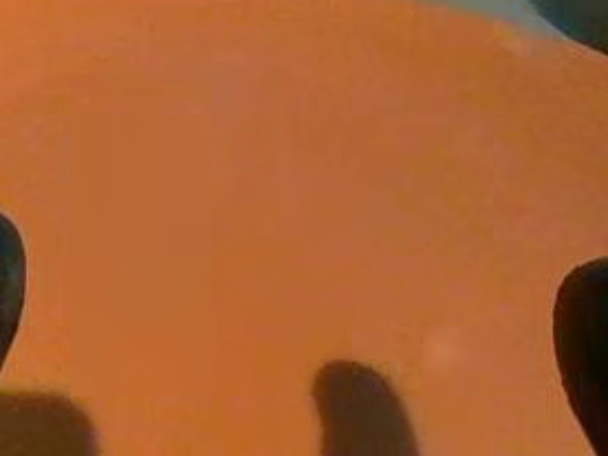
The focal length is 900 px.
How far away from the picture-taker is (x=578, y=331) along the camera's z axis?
10.0 cm

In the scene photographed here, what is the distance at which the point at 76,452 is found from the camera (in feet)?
0.46

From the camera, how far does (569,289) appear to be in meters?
0.10

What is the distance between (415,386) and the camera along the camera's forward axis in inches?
6.43

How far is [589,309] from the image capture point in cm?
9.7
